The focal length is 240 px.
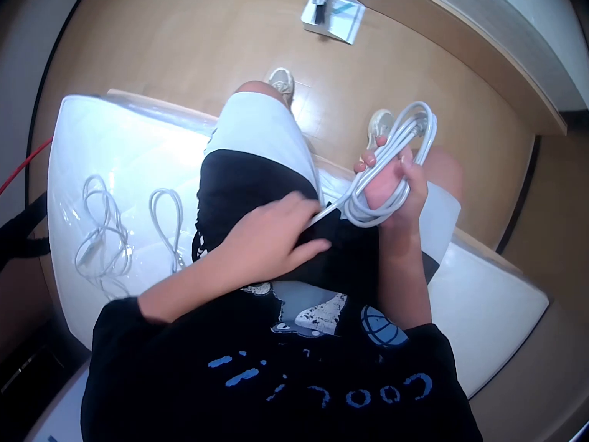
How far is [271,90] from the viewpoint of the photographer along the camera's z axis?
1.286 feet

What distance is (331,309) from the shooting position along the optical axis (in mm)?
303

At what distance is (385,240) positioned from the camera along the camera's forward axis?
0.326 metres

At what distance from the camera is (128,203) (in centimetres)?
47.9

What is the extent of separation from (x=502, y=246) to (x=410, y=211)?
1.227 meters

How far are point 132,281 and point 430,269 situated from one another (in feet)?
2.454

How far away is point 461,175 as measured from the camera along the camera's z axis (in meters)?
1.088

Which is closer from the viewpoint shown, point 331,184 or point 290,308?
point 290,308

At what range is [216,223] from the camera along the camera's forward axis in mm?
353

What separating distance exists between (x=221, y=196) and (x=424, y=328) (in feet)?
1.276

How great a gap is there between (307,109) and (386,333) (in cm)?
83.5

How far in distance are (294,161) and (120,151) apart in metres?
0.450

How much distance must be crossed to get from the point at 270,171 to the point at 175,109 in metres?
0.436

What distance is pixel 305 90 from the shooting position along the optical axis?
0.837 metres

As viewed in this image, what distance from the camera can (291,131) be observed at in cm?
37.6

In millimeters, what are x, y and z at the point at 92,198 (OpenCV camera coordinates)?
(-574, -62, 487)

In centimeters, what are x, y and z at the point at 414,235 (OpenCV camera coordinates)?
(17.2, 2.1, 30.9)

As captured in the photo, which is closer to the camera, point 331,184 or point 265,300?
point 265,300

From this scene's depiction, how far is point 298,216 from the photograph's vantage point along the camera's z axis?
10.87 inches

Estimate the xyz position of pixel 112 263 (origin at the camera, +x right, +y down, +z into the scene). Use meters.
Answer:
(-0.533, 0.128, 0.534)
